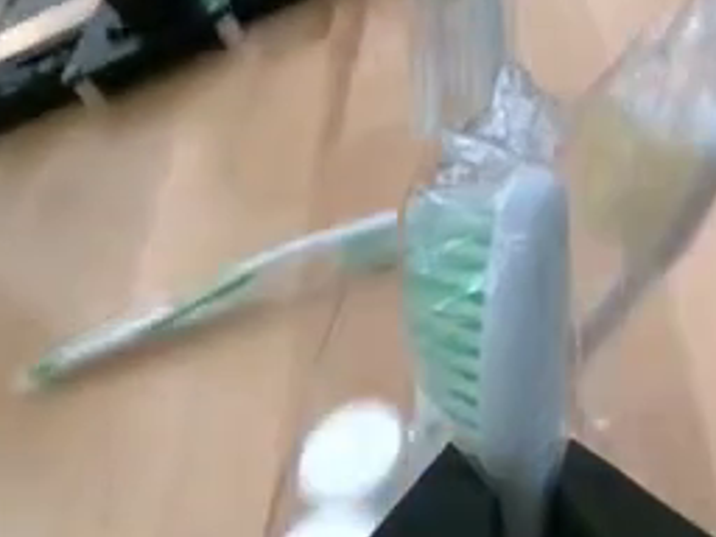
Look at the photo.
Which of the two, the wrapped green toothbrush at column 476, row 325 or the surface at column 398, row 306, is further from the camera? The surface at column 398, row 306.
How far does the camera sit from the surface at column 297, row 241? 386 mm.
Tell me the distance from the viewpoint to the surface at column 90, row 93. 607 mm.
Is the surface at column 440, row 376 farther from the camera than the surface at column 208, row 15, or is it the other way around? The surface at column 208, row 15.
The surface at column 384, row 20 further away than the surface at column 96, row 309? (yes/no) Yes.
